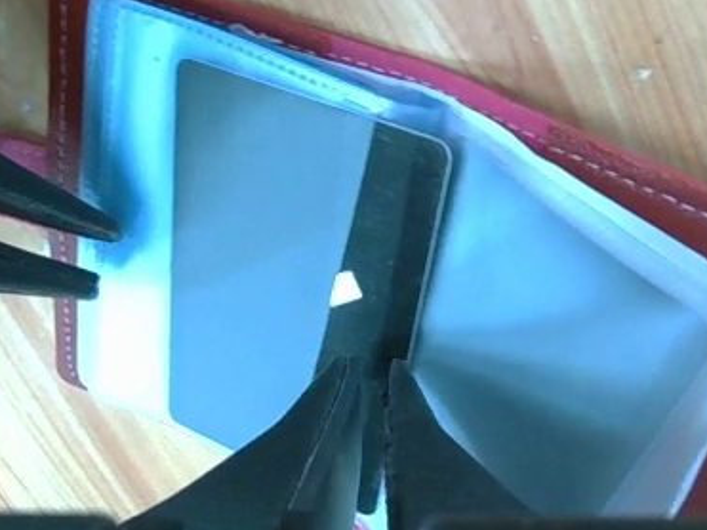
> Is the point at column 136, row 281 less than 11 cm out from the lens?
No.
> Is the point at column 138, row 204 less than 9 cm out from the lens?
No.
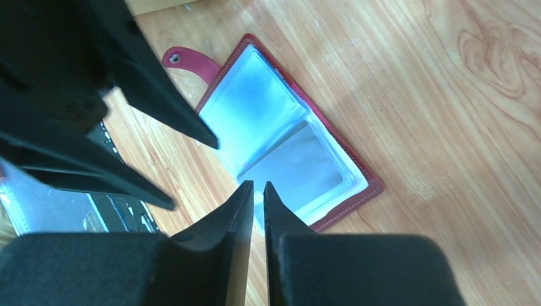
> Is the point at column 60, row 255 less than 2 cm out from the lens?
No.
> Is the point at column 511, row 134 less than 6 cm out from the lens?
No.
